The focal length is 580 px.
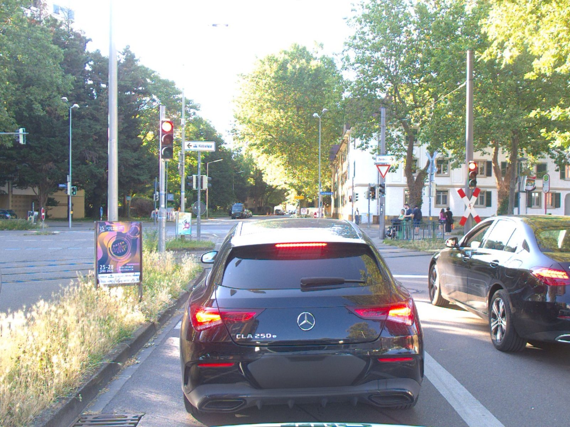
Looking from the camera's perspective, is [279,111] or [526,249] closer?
[526,249]

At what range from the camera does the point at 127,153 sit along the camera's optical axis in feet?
192

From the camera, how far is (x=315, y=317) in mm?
3584

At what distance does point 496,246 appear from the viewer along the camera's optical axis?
280 inches

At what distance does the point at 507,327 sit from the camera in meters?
6.18

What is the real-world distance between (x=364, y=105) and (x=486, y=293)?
38.2 meters

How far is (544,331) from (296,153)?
61.2 meters

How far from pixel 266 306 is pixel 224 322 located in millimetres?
313

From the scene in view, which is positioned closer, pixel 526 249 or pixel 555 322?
pixel 555 322

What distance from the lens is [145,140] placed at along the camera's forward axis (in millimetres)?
61951

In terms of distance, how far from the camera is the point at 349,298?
3.58 meters

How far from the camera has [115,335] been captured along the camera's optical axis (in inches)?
238

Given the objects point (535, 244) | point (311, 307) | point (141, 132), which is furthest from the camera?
point (141, 132)

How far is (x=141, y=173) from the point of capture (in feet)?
195

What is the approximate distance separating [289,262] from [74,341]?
2608mm

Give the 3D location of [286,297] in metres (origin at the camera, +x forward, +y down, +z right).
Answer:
(3.66, 0.51, 0.01)

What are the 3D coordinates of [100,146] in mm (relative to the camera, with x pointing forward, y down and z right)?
(56882, -6336, -18145)

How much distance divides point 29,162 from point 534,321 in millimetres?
55445

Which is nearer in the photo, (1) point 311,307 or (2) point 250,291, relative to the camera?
(1) point 311,307

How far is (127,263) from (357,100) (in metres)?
37.1

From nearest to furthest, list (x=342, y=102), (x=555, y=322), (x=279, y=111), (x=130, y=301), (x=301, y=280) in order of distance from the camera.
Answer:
1. (x=301, y=280)
2. (x=555, y=322)
3. (x=130, y=301)
4. (x=342, y=102)
5. (x=279, y=111)

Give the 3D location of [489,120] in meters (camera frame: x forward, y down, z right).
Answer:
(33.07, -5.14, 11.83)

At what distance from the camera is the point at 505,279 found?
6.26 m
